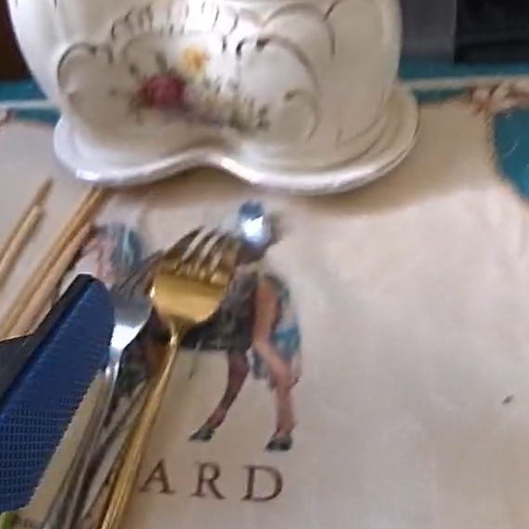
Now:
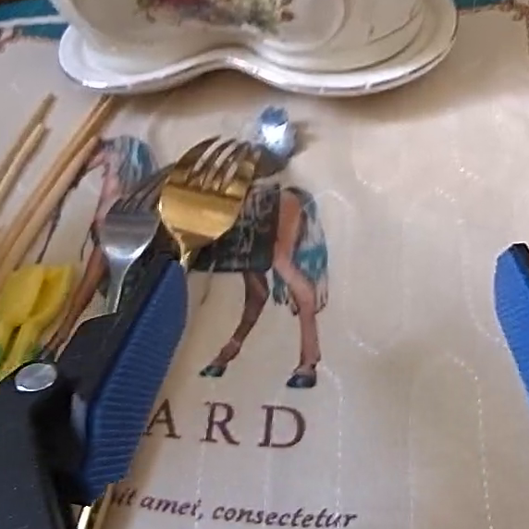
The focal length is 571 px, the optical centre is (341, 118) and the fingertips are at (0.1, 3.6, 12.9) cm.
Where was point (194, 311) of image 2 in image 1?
[182, 382]
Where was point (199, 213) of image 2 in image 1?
[187, 298]
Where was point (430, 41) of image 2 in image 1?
[393, 140]
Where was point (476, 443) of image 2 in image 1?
[431, 495]
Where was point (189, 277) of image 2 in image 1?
[178, 353]
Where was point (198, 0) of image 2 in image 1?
[183, 106]
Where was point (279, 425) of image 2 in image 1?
[260, 482]
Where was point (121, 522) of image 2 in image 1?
out of view
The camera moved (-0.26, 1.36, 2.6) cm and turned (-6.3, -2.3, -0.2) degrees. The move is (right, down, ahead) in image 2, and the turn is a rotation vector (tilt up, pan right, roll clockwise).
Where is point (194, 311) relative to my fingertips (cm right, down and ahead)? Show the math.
In image 1: (182, 382)
Lens distortion: too large to triangulate
Depth by eye: about 17.2 cm
Right of the camera: about -4.7 cm
Down from the camera: about 6.2 cm
From the fingertips = (right, down, depth) - fingertips = (-4.7, 6.2, 17.2) - (0.1, 3.6, 12.9) = (-4.8, 2.6, 4.3) cm
If I closed now, would that point be between the fingertips? no
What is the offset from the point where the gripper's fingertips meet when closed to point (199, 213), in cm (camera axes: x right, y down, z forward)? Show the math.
In image 1: (187, 298)
Lens distortion: too large to triangulate
Depth by eye: about 18.3 cm
Right of the camera: about -4.7 cm
Down from the camera: about 3.1 cm
From the fingertips = (right, down, depth) - fingertips = (-4.7, 3.1, 18.3) - (0.1, 3.6, 12.9) = (-4.8, -0.5, 5.4) cm
If I closed now, would that point be between the fingertips? no
